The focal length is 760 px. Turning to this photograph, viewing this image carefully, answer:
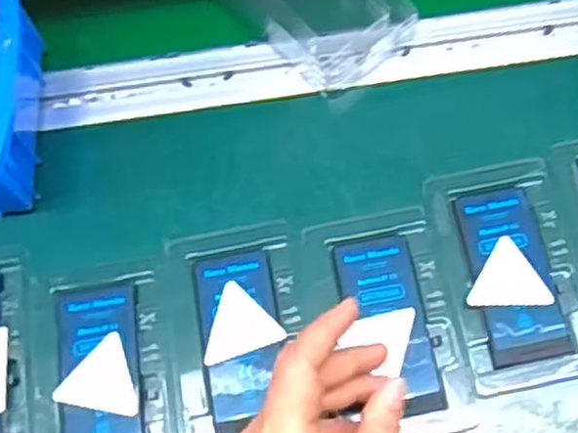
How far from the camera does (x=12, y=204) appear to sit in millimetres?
441

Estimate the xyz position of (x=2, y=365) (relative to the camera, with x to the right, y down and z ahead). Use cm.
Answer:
(-15.6, 8.2, 42.6)

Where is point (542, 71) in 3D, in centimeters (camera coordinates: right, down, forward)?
(16.2, -9.2, 47.6)

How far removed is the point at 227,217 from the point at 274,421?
0.168 meters

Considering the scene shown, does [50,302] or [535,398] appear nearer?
[535,398]

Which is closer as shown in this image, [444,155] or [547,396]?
[547,396]

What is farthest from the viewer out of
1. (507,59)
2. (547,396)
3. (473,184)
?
(507,59)

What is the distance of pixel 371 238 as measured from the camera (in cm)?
43.3

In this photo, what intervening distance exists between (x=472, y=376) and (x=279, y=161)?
0.171 metres

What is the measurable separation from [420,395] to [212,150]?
196 mm

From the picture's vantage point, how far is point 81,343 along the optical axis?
42.7cm

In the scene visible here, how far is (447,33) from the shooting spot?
491 millimetres

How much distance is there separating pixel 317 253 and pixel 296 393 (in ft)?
0.428

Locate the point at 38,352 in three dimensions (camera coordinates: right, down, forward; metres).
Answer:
(-0.137, 0.075, 0.428)

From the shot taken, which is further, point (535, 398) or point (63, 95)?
point (63, 95)

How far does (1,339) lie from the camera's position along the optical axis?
1.414 ft

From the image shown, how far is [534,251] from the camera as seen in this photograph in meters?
0.419

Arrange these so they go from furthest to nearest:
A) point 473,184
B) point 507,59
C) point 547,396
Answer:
point 507,59
point 473,184
point 547,396

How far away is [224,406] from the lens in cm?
41.1

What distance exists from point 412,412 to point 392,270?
0.080 m

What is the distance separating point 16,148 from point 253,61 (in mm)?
153

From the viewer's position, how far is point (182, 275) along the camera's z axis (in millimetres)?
437

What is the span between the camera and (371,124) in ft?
1.523
